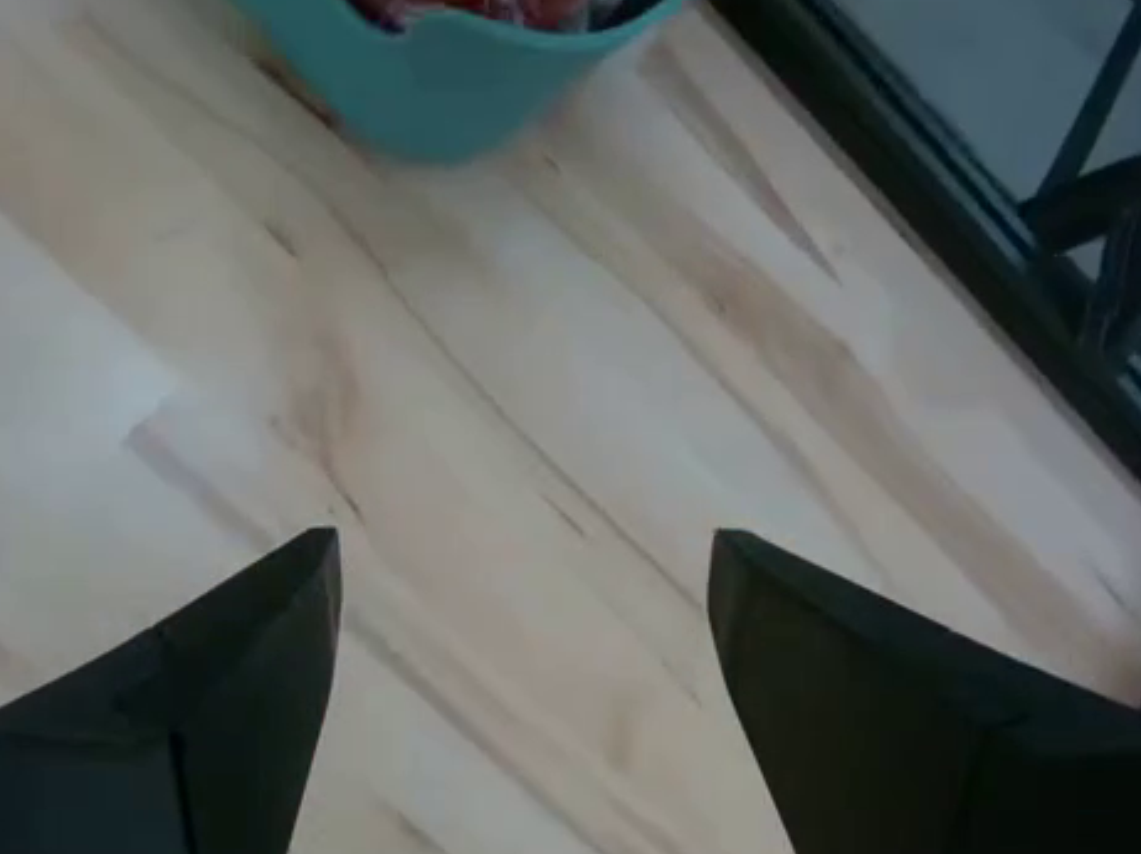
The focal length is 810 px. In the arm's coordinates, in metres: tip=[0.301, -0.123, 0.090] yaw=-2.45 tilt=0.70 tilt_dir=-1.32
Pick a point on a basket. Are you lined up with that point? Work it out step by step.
Basket: at (445, 53)
Going straight down, the gripper lands at: (363, 602)
Gap right in the picture ≈ 0.001 m
Gap up in the picture ≈ 0.116 m
Picture right, in the arm's axes = (cos(yaw), sin(yaw)) = (cos(-2.45), sin(-2.45)) = (-0.770, -0.638)
Picture up, in the arm's axes = (-sin(yaw), cos(yaw)) = (0.638, -0.770)
Move = gap right · picture right + gap up · picture up = 0.001 · (-0.770, -0.638) + 0.116 · (0.638, -0.770) = (0.073, -0.090) m
New position = tip + move = (0.301, -0.123) + (0.073, -0.090) = (0.374, -0.213) m
Distance to move = √(0.073² + (-0.090)²) = 0.116 m
Lined up (within 0.02 m)? 0.116 ≥ 0.02, so no
